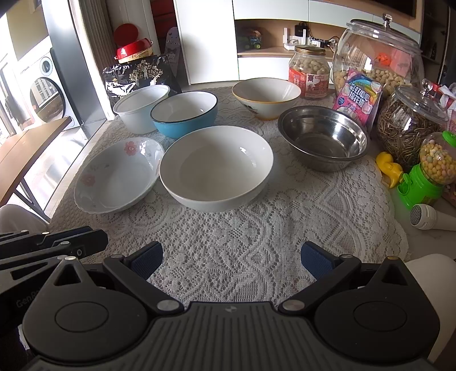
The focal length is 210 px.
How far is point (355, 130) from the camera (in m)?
0.349
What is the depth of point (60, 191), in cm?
102.6
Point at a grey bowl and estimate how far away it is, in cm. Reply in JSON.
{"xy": [325, 139], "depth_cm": 39.2}
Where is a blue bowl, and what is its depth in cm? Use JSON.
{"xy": [182, 114], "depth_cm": 45.4}
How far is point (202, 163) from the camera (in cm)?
35.0
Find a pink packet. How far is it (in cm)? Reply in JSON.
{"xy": [358, 98], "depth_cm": 38.2}
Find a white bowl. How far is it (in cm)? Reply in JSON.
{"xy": [216, 169], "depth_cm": 35.8}
